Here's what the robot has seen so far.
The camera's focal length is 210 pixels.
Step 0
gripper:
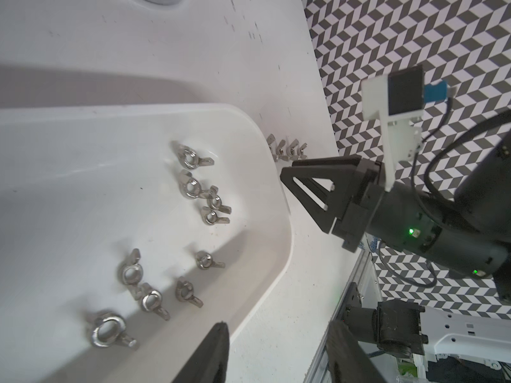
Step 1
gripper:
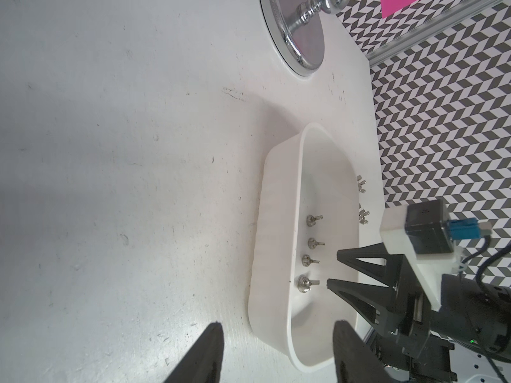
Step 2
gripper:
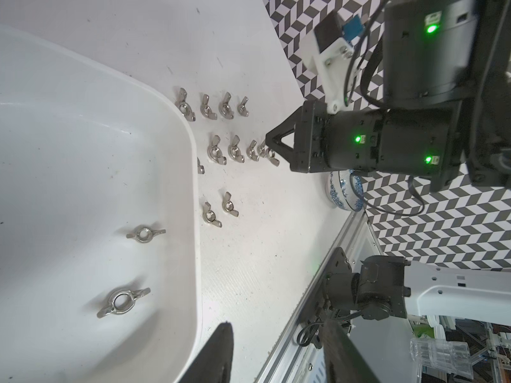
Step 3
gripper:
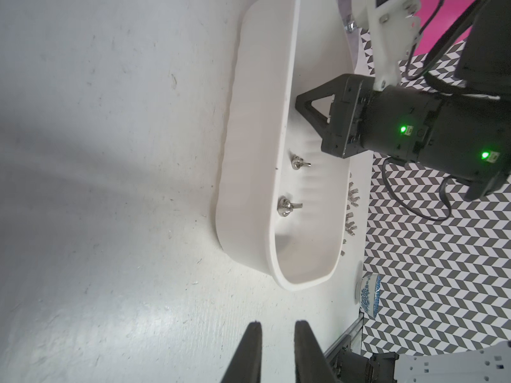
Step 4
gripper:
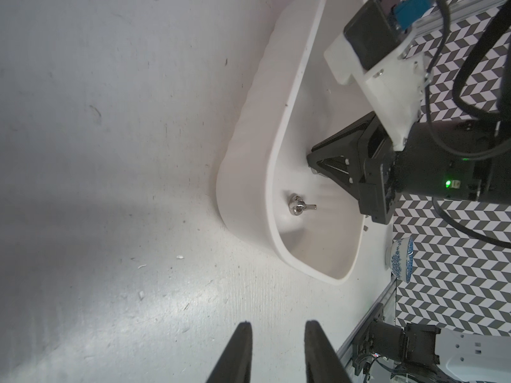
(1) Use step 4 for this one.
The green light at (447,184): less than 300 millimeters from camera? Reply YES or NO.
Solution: YES
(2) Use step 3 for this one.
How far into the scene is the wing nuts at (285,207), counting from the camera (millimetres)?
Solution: 256
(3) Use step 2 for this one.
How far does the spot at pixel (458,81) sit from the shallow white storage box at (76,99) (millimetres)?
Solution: 292
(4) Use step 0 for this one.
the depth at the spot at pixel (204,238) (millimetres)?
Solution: 219
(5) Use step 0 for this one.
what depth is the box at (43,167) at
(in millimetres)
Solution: 145
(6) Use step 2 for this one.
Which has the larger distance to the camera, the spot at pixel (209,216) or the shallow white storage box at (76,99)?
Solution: spot at pixel (209,216)
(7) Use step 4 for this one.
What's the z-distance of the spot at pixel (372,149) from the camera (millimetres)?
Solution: 173
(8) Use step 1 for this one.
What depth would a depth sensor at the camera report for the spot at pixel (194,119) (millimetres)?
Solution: 209
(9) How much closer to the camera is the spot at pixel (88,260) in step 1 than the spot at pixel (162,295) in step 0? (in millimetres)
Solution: 37
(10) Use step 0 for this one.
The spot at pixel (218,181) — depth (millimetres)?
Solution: 244
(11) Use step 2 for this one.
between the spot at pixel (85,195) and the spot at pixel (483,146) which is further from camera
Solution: spot at pixel (85,195)
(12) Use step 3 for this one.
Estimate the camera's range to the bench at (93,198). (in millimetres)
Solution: 112
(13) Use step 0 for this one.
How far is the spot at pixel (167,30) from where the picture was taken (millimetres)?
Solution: 236
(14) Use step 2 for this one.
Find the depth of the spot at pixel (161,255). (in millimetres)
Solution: 223
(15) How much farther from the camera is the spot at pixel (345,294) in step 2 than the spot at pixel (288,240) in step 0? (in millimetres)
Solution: 120
